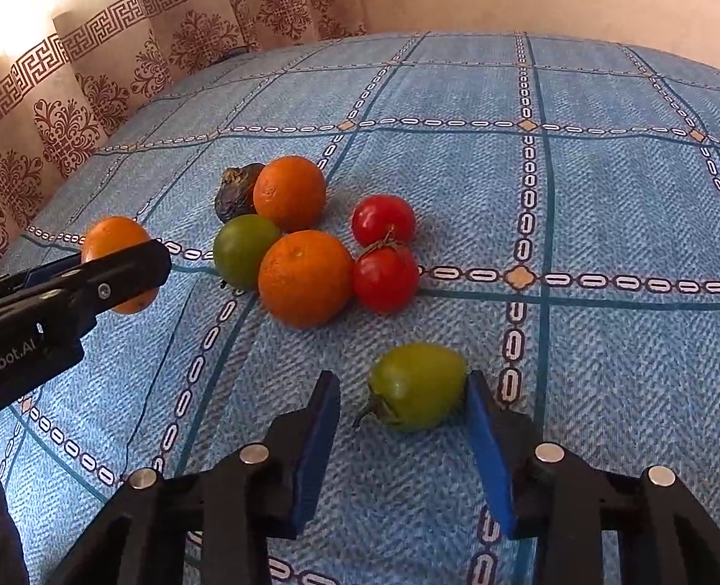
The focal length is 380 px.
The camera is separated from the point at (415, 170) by 210mm.
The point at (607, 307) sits 128mm from the camera.
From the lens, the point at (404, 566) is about 94mm away.
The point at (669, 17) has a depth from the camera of 539mm.
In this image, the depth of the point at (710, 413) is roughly 88mm.
